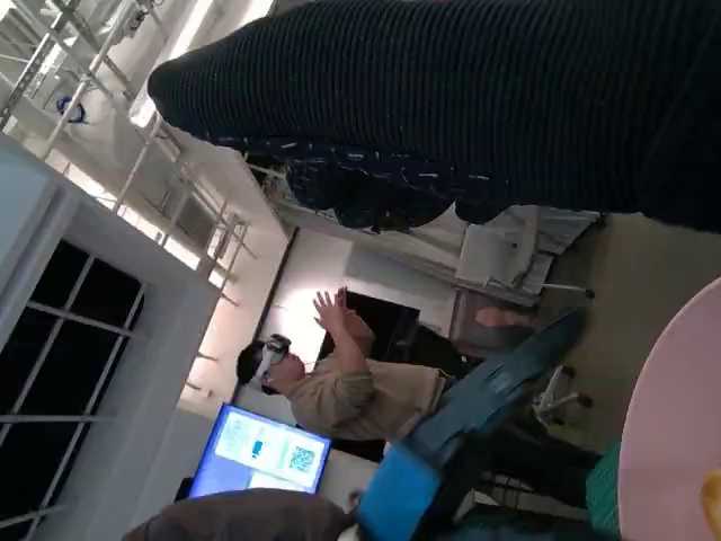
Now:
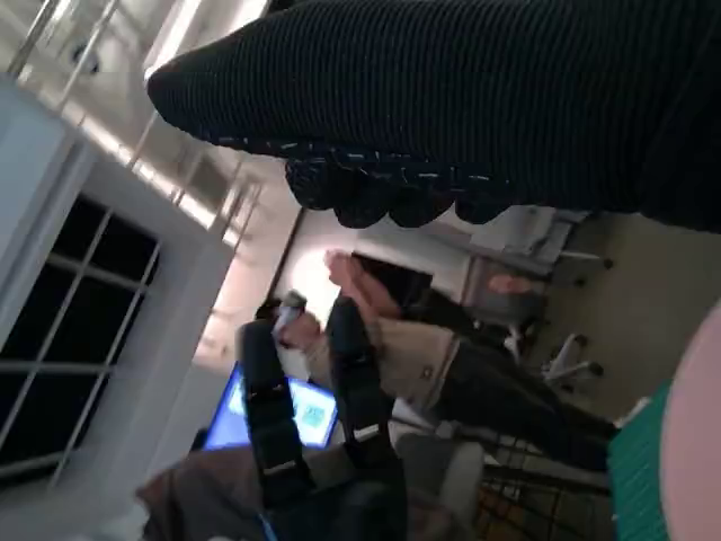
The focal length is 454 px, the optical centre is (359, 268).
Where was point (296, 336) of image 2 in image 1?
[281, 380]
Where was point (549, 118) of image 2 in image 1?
on the gripper
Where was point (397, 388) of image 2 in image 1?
[385, 427]
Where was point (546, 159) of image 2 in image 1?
on the gripper
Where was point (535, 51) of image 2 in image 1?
on the gripper
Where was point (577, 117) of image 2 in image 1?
on the gripper
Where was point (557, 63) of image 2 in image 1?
on the gripper
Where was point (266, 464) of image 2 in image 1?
moved
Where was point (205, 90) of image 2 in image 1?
on the gripper
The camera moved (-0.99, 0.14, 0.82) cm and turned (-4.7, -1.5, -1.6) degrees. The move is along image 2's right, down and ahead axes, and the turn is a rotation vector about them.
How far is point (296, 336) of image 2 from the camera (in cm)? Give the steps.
In image 1: (281, 380)
Lens distortion: small
Without the rotation = (281, 380) rotated by (4.7, 1.5, 1.6) degrees = (292, 339)
Shift in x = 292 - 296 = -4 px, too small to triangulate
Depth by eye: about 147.4 cm
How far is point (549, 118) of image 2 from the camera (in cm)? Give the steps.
In image 1: it moves with the camera, so can't triangulate
Depth by eye: about 6.5 cm
